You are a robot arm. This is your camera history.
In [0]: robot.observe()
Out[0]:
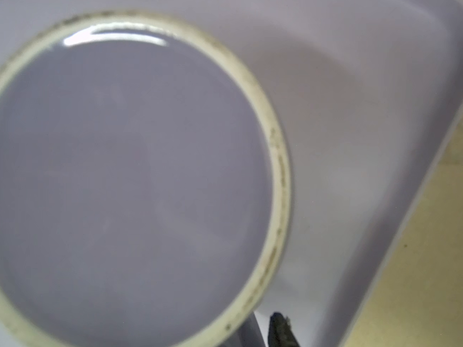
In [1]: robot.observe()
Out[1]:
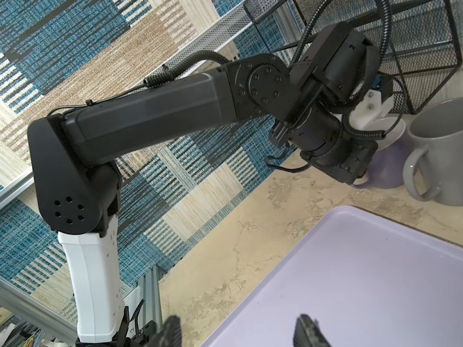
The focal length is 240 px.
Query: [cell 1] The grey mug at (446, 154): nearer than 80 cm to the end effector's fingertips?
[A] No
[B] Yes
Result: B
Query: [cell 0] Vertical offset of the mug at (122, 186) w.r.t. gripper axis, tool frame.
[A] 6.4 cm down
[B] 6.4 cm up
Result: B
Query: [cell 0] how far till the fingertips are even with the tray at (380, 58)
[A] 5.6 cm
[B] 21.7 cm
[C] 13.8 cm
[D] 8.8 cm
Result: D
